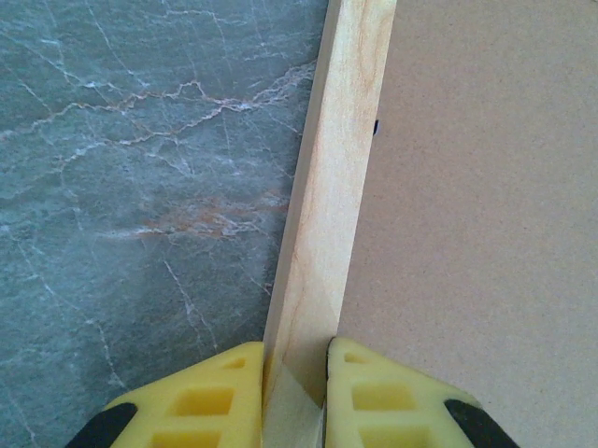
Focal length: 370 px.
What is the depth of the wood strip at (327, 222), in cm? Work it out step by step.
Physical span ≈ 1.8 cm
Endpoints: (288, 215), (355, 228)
Span in pixels = √((355 - 288)² + (228 - 215)²) = 68 px
Depth = focal length · physical span / span in pixels = 370 · 1.8 / 68 = 9.8 cm
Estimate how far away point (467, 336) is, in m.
0.118
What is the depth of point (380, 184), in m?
0.110
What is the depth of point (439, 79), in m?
0.116
